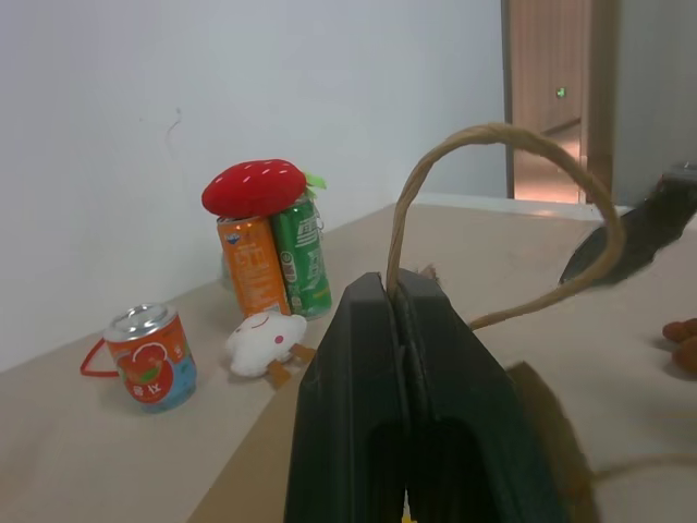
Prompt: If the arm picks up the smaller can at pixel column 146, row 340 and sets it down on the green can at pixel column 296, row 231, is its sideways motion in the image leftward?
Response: no

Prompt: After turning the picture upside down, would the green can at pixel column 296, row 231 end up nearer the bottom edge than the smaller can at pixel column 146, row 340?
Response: yes

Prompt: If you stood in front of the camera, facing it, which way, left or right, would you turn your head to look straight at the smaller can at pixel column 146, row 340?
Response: right

